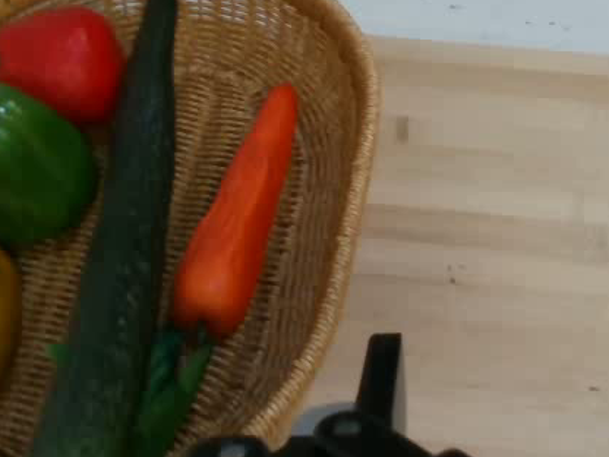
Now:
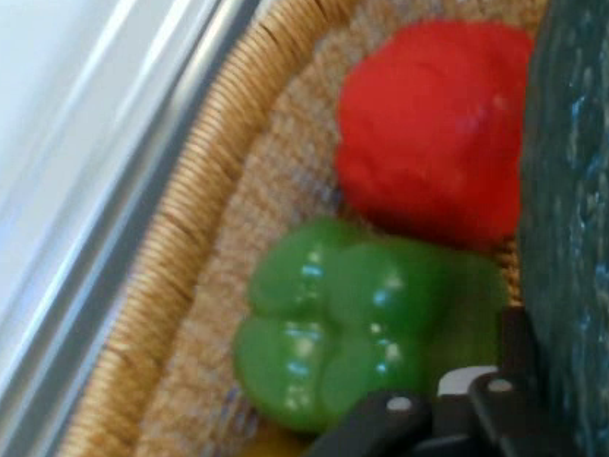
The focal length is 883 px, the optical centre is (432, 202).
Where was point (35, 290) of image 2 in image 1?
out of view
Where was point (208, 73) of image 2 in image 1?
out of view
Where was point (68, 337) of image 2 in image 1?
out of view
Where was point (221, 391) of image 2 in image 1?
out of view
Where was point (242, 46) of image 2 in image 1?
out of view
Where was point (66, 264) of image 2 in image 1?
out of view
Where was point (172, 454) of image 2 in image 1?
out of view
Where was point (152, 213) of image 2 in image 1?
out of view
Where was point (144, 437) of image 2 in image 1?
out of view
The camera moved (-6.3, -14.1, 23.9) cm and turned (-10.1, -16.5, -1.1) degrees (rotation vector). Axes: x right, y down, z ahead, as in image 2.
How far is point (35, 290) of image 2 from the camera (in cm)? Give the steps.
In image 1: out of view, so can't triangulate
Depth by eye ≈ 38.4 cm
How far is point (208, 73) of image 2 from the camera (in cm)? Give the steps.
In image 1: out of view, so can't triangulate
Depth by eye ≈ 41.6 cm
